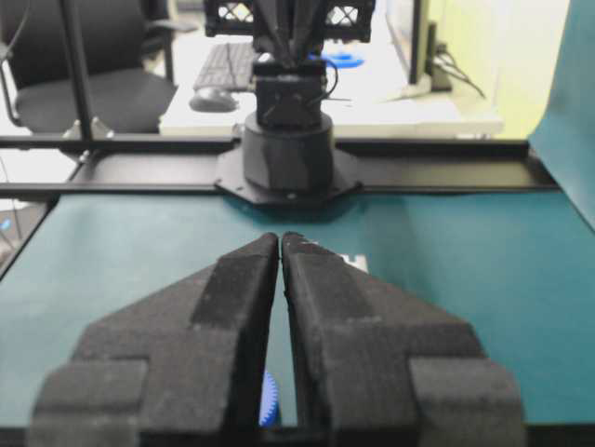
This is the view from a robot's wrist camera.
Not the pixel distance, the real one: how far is the point at column 433, row 351 from the point at column 235, row 46?

155.6 cm

Say the depth of the point at column 238, row 145.

95.9 cm

Of the point at column 235, row 46 and the point at column 267, row 152, which sits deeper in the scene?

the point at column 235, row 46

In three-dimensional space, how far apart are the point at column 267, row 152 and the point at column 101, row 219?

22.9 cm

Give the 3D distance separating the point at column 271, row 277 and the point at column 586, row 148.

77.4 cm

Tell me how far into the scene the point at column 433, row 351 sits, measured from the camera.

6.7 cm

Camera distance of the point at column 271, row 277?

11.4 cm

